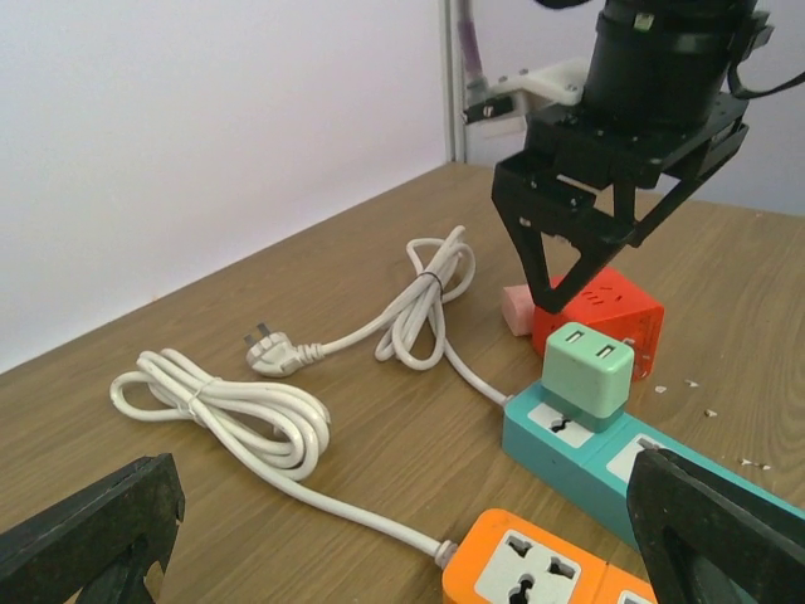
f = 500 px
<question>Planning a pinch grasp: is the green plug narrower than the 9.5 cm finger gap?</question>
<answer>yes</answer>
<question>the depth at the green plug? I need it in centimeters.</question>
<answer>Looks like 24.6 cm.</answer>
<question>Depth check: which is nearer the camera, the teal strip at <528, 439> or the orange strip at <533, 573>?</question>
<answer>The orange strip, I think.</answer>
